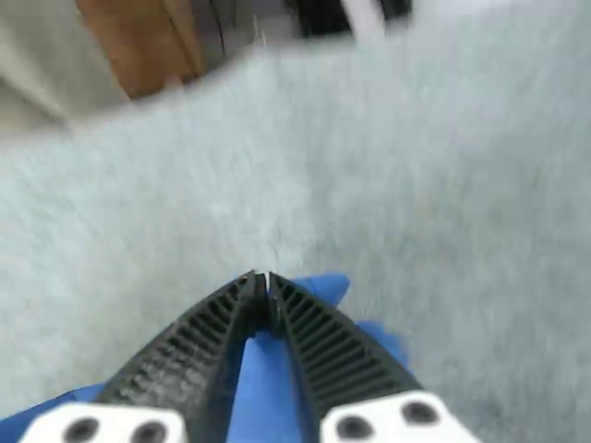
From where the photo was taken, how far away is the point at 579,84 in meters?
0.293

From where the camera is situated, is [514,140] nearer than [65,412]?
No

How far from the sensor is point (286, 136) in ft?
1.073

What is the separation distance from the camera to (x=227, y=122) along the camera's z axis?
34.2cm

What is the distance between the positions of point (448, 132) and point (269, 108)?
137mm

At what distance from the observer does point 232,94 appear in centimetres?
34.8

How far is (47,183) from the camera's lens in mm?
364

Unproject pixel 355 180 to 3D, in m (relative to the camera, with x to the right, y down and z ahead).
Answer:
(0.047, -0.026, 0.307)

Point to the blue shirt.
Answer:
(269,389)

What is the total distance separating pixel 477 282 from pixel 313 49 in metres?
0.218

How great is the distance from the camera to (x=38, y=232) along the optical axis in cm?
35.2

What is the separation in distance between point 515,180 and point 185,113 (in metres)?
0.258

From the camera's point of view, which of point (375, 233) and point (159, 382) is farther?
point (375, 233)

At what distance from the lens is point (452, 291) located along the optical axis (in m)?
0.274

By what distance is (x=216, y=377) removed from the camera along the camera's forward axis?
0.090 m

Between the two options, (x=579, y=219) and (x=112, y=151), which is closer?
(x=579, y=219)

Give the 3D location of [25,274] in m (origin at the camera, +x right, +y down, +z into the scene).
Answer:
(-0.215, 0.048, 0.343)

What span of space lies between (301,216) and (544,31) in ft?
0.732
